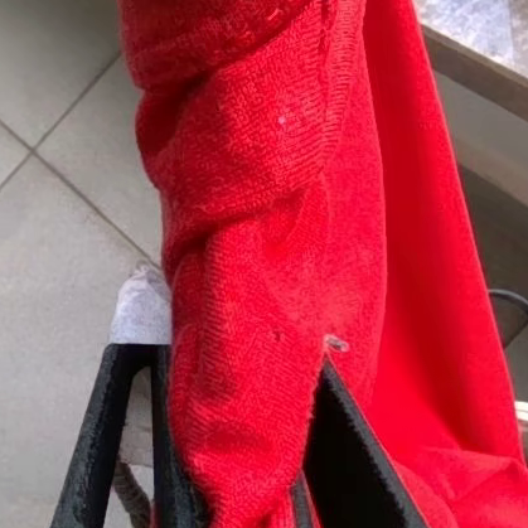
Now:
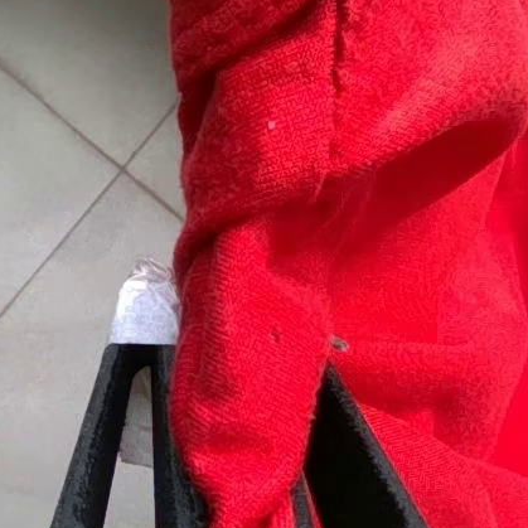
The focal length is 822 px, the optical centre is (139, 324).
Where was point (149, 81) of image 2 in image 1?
[61, 64]
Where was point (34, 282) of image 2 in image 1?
out of view
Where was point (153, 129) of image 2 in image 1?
[64, 112]
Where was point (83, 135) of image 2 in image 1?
out of view
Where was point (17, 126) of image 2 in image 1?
out of view
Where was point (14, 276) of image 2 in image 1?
out of view
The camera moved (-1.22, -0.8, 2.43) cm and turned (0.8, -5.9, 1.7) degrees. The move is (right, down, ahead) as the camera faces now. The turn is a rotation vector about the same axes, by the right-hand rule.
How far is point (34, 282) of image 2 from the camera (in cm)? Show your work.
In image 1: out of view, so can't triangulate
Depth by eye ≈ 109.2 cm
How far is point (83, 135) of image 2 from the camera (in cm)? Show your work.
In image 1: out of view, so can't triangulate
Depth by eye ≈ 113.5 cm
